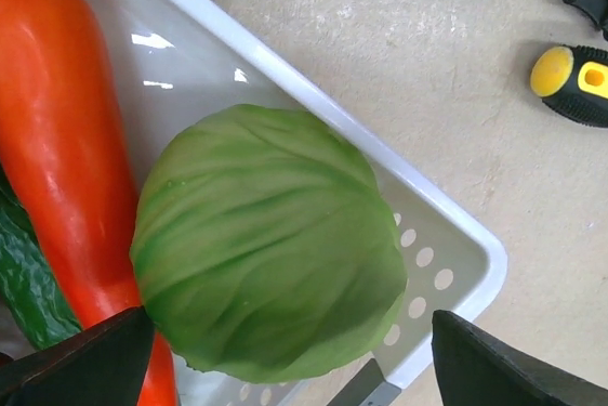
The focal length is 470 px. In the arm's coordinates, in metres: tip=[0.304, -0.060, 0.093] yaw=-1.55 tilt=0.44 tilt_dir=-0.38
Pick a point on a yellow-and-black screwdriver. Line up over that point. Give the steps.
Yellow-and-black screwdriver: pixel (590, 84)
Spot straight below the gripper: (291, 316)
Gap right in the picture ≈ 0.131 m
Gap up in the picture ≈ 0.063 m
Picture right, in the arm's axes = (cos(yaw), sin(yaw)) = (cos(-1.55), sin(-1.55)) = (0.021, -1.000)
Picture up, in the arm's axes = (-sin(yaw), cos(yaw)) = (1.000, 0.021)
Move = gap right × picture right + gap up × picture up = 0.131 × (0.021, -1.000) + 0.063 × (1.000, 0.021) = (0.066, -0.130) m
New position = tip + move = (0.304, -0.060) + (0.066, -0.130) = (0.370, -0.190) m
Distance to move = √(0.066² + (-0.130)²) = 0.146 m
Lined up before moving (within 0.02 m)? 0.146 ≥ 0.02, so no
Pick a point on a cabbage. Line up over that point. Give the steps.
Cabbage: pixel (268, 261)
Spot straight below the gripper: (291, 316)
Gap right in the picture ≈ -0.007 m
Gap up in the picture ≈ 0.026 m
Picture right, in the arm's axes = (cos(yaw), sin(yaw)) = (cos(-1.55), sin(-1.55)) = (0.021, -1.000)
Picture up, in the arm's axes = (-sin(yaw), cos(yaw)) = (1.000, 0.021)
Move = gap right × picture right + gap up × picture up = -0.007 × (0.021, -1.000) + 0.026 × (1.000, 0.021) = (0.026, 0.008) m
New position = tip + move = (0.304, -0.060) + (0.026, 0.008) = (0.330, -0.052) m
Distance to move = √(0.026² + 0.008²) = 0.027 m
Lined up before moving (within 0.02 m)? 0.027 ≥ 0.02, so no
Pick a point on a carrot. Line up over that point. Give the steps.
Carrot: pixel (26, 30)
Spot straight below the gripper: (291, 316)
Gap right in the picture ≈ -0.071 m
Gap up in the picture ≈ 0.083 m
Picture right, in the arm's axes = (cos(yaw), sin(yaw)) = (cos(-1.55), sin(-1.55)) = (0.021, -1.000)
Picture up, in the arm's axes = (-sin(yaw), cos(yaw)) = (1.000, 0.021)
Move = gap right × picture right + gap up × picture up = -0.071 × (0.021, -1.000) + 0.083 × (1.000, 0.021) = (0.082, 0.073) m
New position = tip + move = (0.304, -0.060) + (0.082, 0.073) = (0.386, 0.013) m
Distance to move = √(0.082² + 0.073²) = 0.110 m
Lined up before moving (within 0.02 m)? 0.110 ≥ 0.02, so no
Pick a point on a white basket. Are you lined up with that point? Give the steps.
White basket: pixel (195, 66)
Spot straight below the gripper: (291, 316)
Gap right in the picture ≈ -0.028 m
Gap up in the picture ≈ 0.068 m
Picture right, in the arm's axes = (cos(yaw), sin(yaw)) = (cos(-1.55), sin(-1.55)) = (0.021, -1.000)
Picture up, in the arm's axes = (-sin(yaw), cos(yaw)) = (1.000, 0.021)
Move = gap right × picture right + gap up × picture up = -0.028 × (0.021, -1.000) + 0.068 × (1.000, 0.021) = (0.067, 0.029) m
New position = tip + move = (0.304, -0.060) + (0.067, 0.029) = (0.371, -0.031) m
Distance to move = √(0.067² + 0.029²) = 0.073 m
Lined up (within 0.02 m)? 0.073 ≥ 0.02, so no
